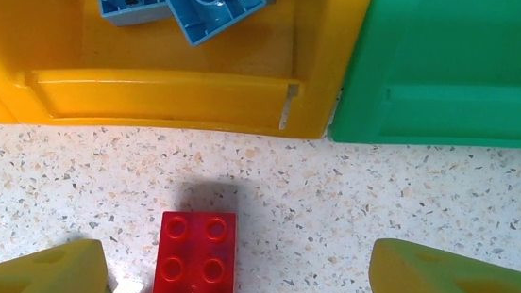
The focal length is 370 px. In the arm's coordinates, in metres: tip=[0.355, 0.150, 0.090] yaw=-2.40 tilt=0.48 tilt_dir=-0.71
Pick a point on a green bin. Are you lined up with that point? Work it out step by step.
Green bin: pixel (457, 23)
Going straight down, the gripper lands at: (247, 197)
Gap right in the image ≈ 0.094 m
Gap up in the image ≈ 0.077 m
Image right, in the arm's axes = (cos(yaw), sin(yaw)) = (cos(-2.40), sin(-2.40)) = (-0.737, -0.675)
Image up, in the arm's axes = (-sin(yaw), cos(yaw)) = (0.675, -0.737)
Move = gap right × image right + gap up × image up = 0.094 × (-0.737, -0.675) + 0.077 × (0.675, -0.737) = (-0.017, -0.120) m
Target = tip + move = (0.355, 0.150) + (-0.017, -0.120) = (0.338, 0.030) m
Length of the move = √((-0.017)² + (-0.120)²) = 0.121 m
Lined up (within 0.02 m)? 0.121 ≥ 0.02, so no
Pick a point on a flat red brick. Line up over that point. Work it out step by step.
Flat red brick: pixel (193, 272)
Going straight down, the gripper lands at: (247, 197)
Gap right in the image ≈ -0.020 m
Gap up in the image ≈ -0.025 m
Image right, in the arm's axes = (cos(yaw), sin(yaw)) = (cos(-2.40), sin(-2.40)) = (-0.737, -0.675)
Image up, in the arm's axes = (-sin(yaw), cos(yaw)) = (0.675, -0.737)
Move = gap right × image right + gap up × image up = -0.020 × (-0.737, -0.675) + (-0.025) × (0.675, -0.737) = (-0.002, 0.032) m
Target = tip + move = (0.355, 0.150) + (-0.002, 0.032) = (0.353, 0.182) m
Length of the move = √((-0.002)² + 0.032²) = 0.032 m
Lined up before moving (within 0.02 m)? 0.032 ≥ 0.02, so no
